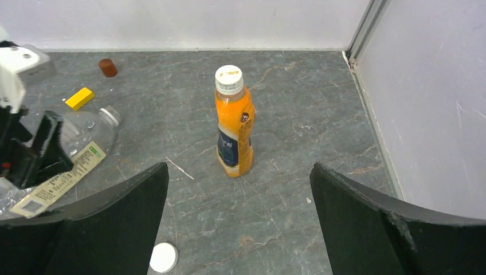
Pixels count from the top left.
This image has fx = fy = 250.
Suppose a robot drags the loose white cap at pixel (164, 257) a little to the right. Relative to the image, is that toward the centre or away from the centre? Return JSON.
Answer: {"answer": "toward the centre"}
Would pushing the loose white cap at pixel (164, 257) toward the gripper mean moving it rightward in the camera's view? Return JSON.
Answer: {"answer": "yes"}
If someone viewed this photo upside down, would the loose white cap at pixel (164, 257) look lower than the orange bottle at pixel (234, 132) to them? Return JSON.
Answer: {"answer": "no"}
